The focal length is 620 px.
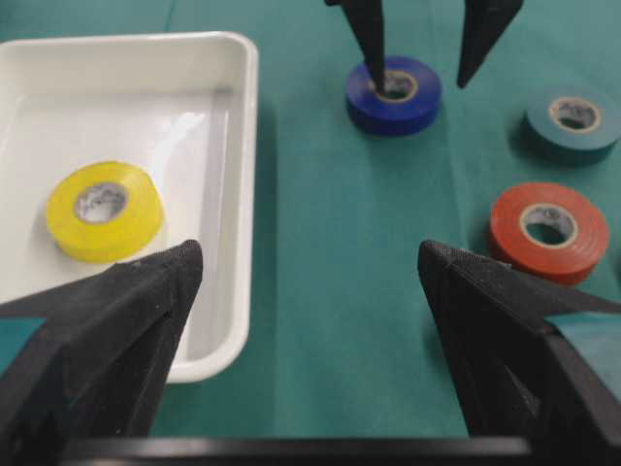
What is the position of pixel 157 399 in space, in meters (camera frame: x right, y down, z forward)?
(-0.032, 0.038, 0.136)

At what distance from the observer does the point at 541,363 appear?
3.83 inches

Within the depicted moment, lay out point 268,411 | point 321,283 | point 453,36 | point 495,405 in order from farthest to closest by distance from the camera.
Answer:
point 453,36, point 321,283, point 268,411, point 495,405

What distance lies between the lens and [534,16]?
1.834 feet

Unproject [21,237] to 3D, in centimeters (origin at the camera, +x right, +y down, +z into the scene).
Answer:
(-19.4, 0.6, 42.7)

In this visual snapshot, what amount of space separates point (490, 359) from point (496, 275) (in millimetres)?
19

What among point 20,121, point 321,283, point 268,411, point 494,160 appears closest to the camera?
point 268,411

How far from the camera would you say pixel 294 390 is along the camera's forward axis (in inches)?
14.15

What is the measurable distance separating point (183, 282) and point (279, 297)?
0.25 meters

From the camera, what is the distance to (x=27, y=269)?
41.1 centimetres

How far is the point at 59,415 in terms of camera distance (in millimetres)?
90

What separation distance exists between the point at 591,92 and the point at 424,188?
0.16m

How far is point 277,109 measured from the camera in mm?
499

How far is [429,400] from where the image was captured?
35.3 cm

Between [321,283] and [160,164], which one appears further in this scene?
[160,164]

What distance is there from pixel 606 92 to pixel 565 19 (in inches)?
3.84

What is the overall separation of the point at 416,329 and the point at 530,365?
0.928 ft

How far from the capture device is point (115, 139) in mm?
482

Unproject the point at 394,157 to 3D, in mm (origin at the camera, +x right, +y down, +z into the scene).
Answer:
(70, -53, 464)

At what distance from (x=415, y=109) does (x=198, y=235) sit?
189mm

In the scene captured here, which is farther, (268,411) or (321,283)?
(321,283)

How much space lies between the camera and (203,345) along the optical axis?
377 millimetres
